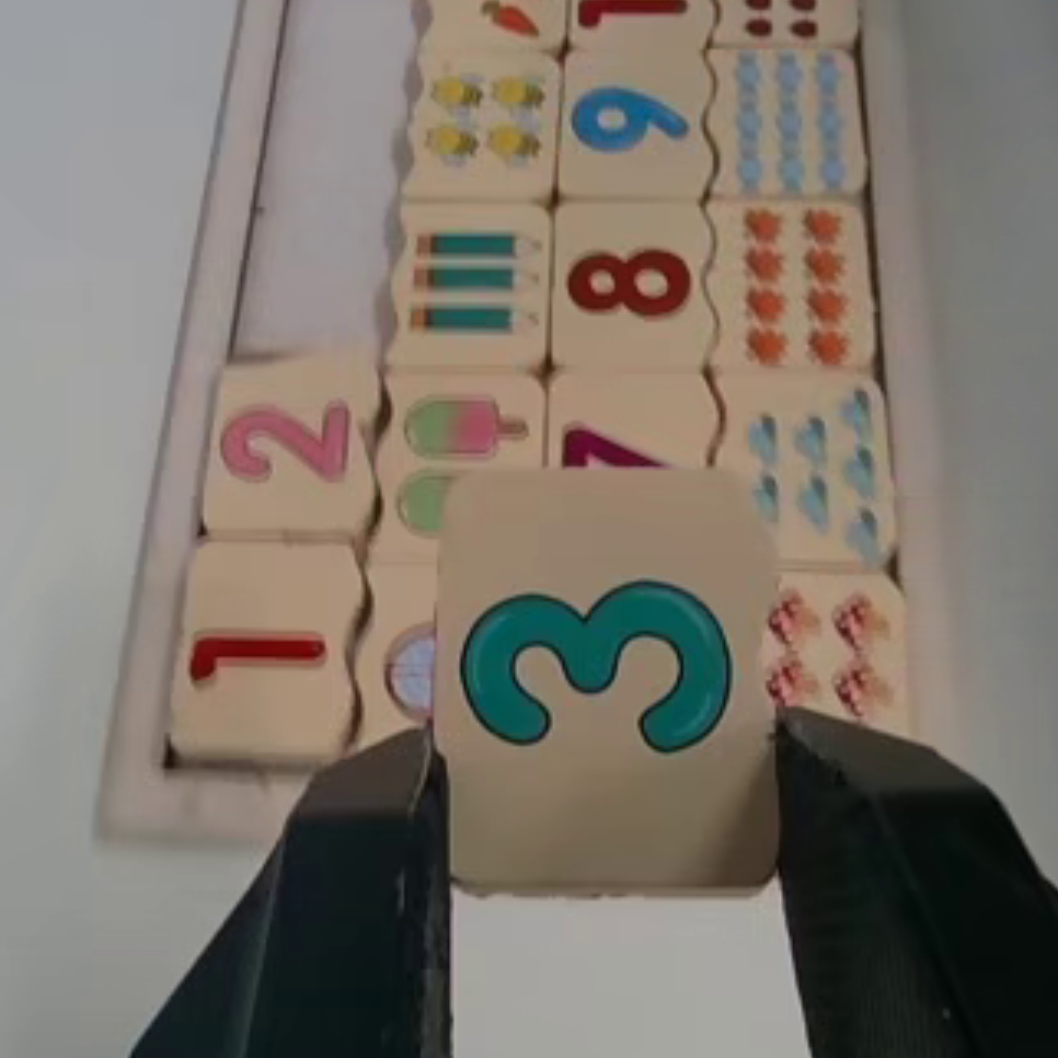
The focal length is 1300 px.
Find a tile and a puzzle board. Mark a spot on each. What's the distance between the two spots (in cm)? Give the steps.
Tile: at (790, 284), depth ≈ 22.3 cm
Puzzle board: at (563, 165), depth ≈ 23.6 cm
Offset in the image plane ≈ 4.6 cm
Depth offset = 23.6 - 22.3 = 1.3 cm
Distance = sqrt(offset in the image plane^2 + depth offset^2) = sqrt(4.6^2 + 1.3^2) = 4.8 cm
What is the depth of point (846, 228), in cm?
22.7
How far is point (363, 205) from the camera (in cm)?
23.7
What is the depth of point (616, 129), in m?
0.239
